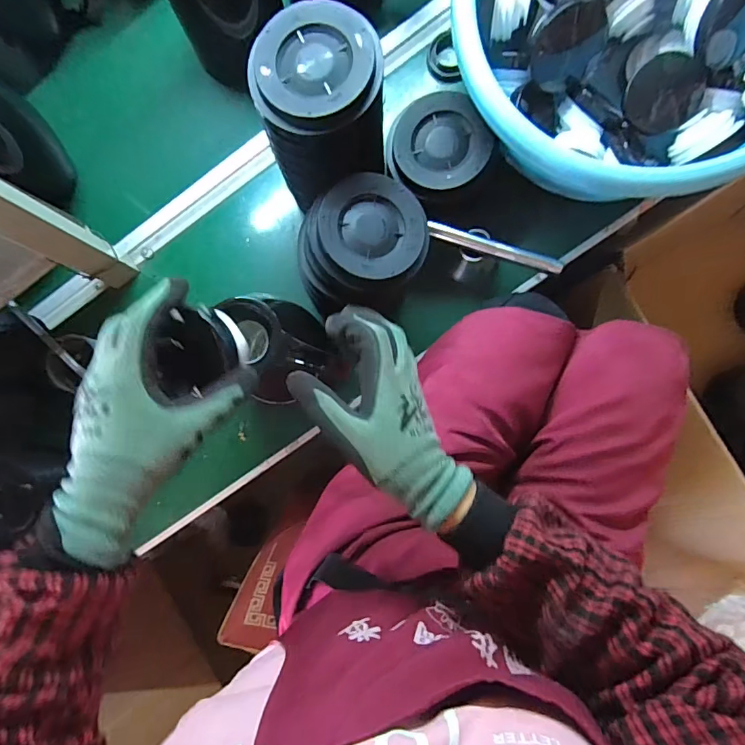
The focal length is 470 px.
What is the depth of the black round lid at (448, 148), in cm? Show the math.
Endpoints: (387, 144), (495, 144)
Real size ≈ 11.6 cm
Size in pixels = 495 - 387 = 108 px
Distance from the camera = focal length × real size / size in pixels = 470 × 11.6 / 108 = 50.5 cm
